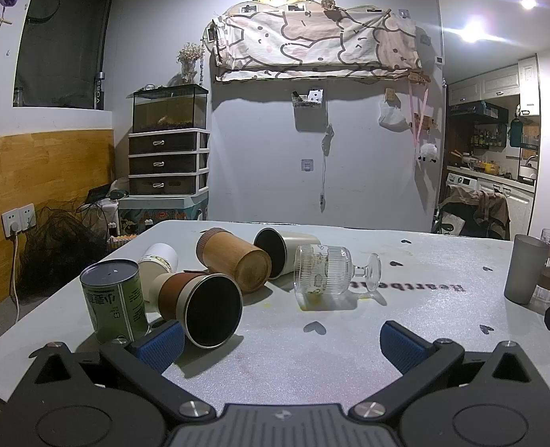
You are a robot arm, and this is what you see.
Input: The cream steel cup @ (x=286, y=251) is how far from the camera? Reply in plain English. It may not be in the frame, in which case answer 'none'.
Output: The camera is 44.4 cm from the cream steel cup @ (x=286, y=251).
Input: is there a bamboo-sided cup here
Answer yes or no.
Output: yes
